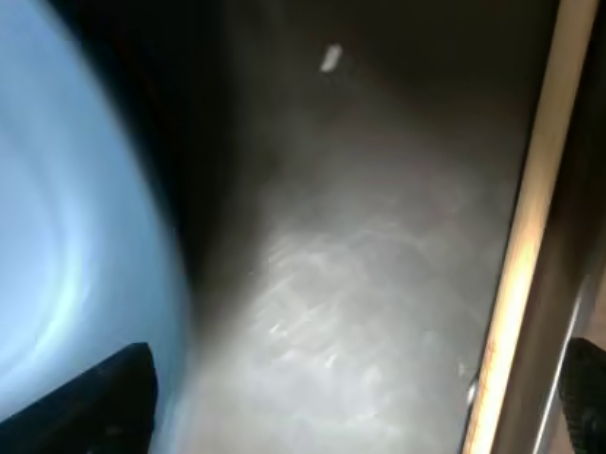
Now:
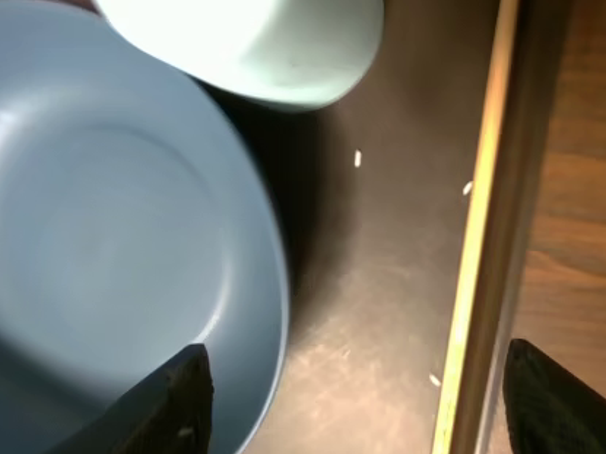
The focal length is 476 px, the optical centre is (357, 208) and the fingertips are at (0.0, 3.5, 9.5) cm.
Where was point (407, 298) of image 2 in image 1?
[419, 280]
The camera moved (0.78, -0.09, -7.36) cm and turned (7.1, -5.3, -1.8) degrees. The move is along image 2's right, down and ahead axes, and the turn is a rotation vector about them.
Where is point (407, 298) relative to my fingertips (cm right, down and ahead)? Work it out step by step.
In image 1: (419, 280)
Lens distortion: small
With the camera's turn undone = (419, 280) rotated by (-7.1, 5.3, 1.8) degrees = (464, 346)
Disparity in x = 464 - 407 = 57 px
Pixels from centre = 464 - 357 = 107 px
Depth = (focal length * move right - pixels from centre * move ahead) / disparity = (476 * 0.78 - 107 * (-7.36)) / 57 = (371.28 - (-787.52)) / 57 = 1158.8 / 57 = 20.3 cm
Right of the camera = (x - centre x) * depth / focal length = (407 - 357) * 20.3 / 476 = 2.1 cm
Down from the camera = (y - centre y) * depth / focal length = (298 - 208) * 20.3 / 476 = 3.8 cm
From the fingertips = (right, down, depth) - fingertips = (2.1, 3.8, 20.3) - (0.0, 3.5, 9.5) = (2.1, 0.3, 10.8) cm
Between the fingers? no
